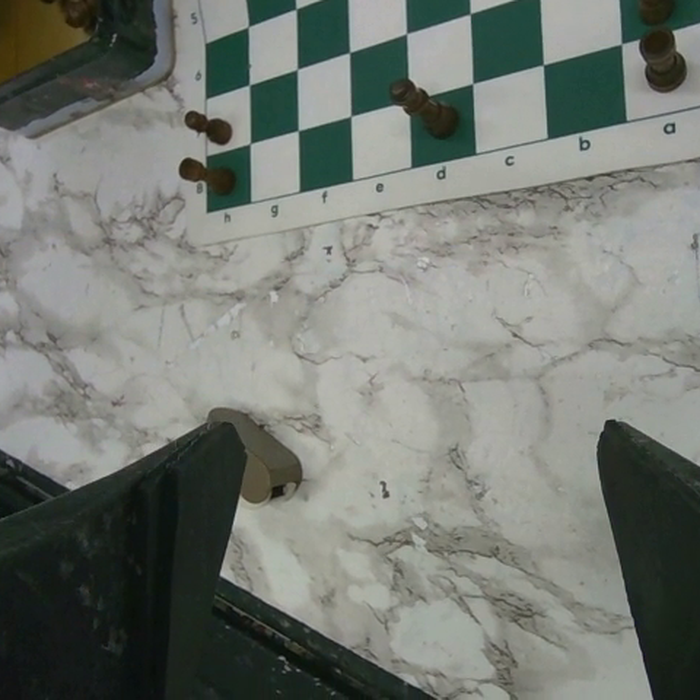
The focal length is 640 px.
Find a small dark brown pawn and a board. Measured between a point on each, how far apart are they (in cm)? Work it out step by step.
Small dark brown pawn: pixel (219, 178), depth ~ 37.8 cm
Board: pixel (533, 61), depth ~ 30.7 cm
Offset across the image ~ 18.1 cm
Depth offset = 37.8 - 30.7 = 7.1 cm
Distance = sqrt(offset across the image**2 + depth offset**2) = sqrt(18.1**2 + 7.1**2) = 19.4 cm
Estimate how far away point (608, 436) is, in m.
0.142
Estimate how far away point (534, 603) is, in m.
0.301
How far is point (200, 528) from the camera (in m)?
0.123
